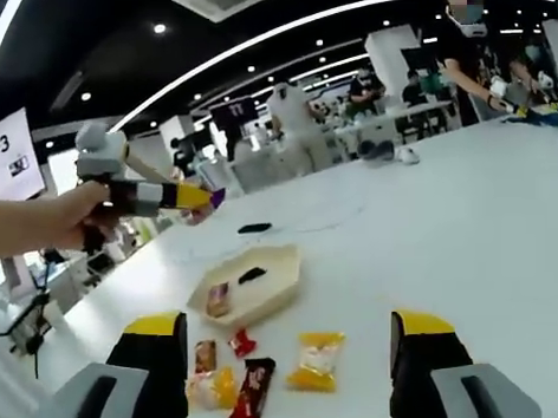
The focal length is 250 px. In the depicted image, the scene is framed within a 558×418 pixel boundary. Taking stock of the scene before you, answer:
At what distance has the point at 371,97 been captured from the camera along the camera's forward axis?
342.8cm

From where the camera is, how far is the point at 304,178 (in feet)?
3.52

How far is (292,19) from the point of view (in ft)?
10.55

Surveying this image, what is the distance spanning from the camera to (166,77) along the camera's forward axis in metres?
3.78

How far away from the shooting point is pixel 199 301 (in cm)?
39.8

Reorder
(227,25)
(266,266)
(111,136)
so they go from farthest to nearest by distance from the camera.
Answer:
(227,25), (266,266), (111,136)

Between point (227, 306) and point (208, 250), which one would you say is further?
point (208, 250)

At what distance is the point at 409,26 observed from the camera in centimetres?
395.3

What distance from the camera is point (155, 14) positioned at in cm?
203.4

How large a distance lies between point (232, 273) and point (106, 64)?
12.369 feet

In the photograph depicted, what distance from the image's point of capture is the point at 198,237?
0.86 meters

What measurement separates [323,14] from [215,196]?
13.003 feet

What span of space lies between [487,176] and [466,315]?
0.40m

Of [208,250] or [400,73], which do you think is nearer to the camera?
[208,250]

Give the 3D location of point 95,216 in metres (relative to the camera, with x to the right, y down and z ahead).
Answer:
(-0.223, 0.012, 0.244)

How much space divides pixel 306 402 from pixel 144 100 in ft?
17.42

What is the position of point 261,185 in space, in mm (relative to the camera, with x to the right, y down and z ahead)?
(-142, -190, 2069)
